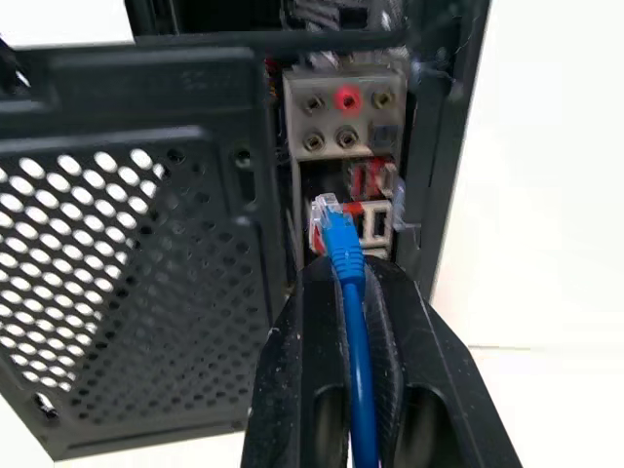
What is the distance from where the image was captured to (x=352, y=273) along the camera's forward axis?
8.2 cm

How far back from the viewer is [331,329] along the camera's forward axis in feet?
0.214

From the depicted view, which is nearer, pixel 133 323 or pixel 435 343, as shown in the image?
pixel 435 343

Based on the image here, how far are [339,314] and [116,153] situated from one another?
3.67 inches

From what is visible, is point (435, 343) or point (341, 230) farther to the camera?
point (341, 230)

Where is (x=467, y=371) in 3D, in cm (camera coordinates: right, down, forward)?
(2.7, 2.3, 6.3)

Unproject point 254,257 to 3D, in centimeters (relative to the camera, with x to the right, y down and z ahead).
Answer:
(-2.0, 0.9, 14.9)

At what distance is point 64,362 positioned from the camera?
0.546 ft

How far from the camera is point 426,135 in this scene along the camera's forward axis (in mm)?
135

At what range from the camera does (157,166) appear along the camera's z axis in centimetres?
12.4

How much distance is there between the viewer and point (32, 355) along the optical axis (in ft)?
0.530

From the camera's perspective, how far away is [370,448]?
62mm

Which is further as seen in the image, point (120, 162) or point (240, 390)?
point (240, 390)

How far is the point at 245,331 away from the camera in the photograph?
0.168m

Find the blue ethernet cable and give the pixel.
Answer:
(357,370)

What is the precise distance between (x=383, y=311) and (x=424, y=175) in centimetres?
8.8

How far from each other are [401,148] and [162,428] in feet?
0.584

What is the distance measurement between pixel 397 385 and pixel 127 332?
0.138m
